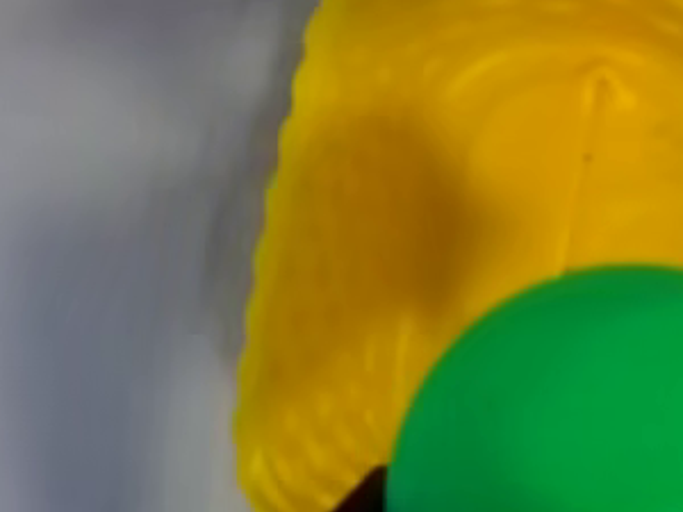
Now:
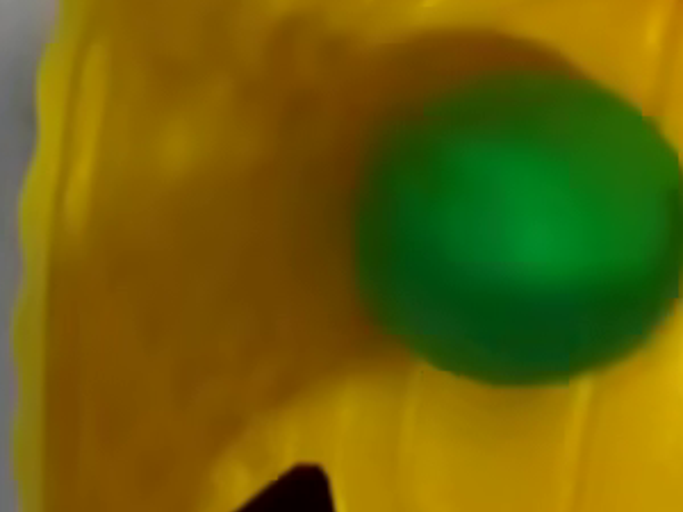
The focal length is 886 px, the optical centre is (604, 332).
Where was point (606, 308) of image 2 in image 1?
moved
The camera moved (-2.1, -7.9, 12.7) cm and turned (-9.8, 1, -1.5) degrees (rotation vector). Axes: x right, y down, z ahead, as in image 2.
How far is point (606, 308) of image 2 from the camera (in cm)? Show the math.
Match in image 1: it moved, so can't triangulate
Depth by eye ≈ 16.2 cm
